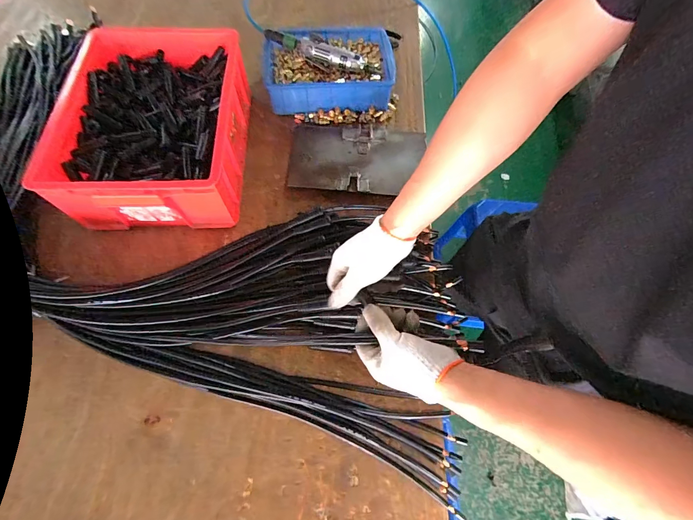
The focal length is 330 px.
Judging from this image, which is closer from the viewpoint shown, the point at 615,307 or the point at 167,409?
the point at 615,307

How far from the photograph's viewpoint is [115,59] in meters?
0.688

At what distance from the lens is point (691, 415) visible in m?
0.308

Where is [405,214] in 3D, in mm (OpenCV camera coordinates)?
(73, -57, 406)

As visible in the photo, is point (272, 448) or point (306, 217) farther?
point (306, 217)

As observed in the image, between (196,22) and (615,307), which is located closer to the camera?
(615,307)

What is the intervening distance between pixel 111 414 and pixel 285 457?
0.282 metres

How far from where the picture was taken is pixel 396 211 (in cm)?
41.4

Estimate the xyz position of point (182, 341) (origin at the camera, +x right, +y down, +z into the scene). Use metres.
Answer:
(-0.267, 0.134, 0.539)

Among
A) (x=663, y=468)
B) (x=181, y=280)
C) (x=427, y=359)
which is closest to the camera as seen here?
(x=663, y=468)

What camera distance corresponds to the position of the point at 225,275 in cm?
59.6

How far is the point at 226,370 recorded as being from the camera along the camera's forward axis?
0.530 m

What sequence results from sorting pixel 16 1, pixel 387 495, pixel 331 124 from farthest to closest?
pixel 16 1, pixel 331 124, pixel 387 495

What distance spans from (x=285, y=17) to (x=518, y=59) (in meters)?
0.916

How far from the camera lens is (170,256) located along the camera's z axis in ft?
2.075

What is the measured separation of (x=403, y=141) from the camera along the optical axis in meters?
0.751

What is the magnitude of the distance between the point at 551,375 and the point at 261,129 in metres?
0.732

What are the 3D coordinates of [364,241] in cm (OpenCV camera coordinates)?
(2.4, -2.6, 45.4)

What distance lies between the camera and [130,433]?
504mm

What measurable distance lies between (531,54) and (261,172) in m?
0.545

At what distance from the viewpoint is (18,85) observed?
0.774m

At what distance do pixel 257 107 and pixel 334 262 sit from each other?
0.526m

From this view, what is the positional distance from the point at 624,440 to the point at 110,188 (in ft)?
2.337
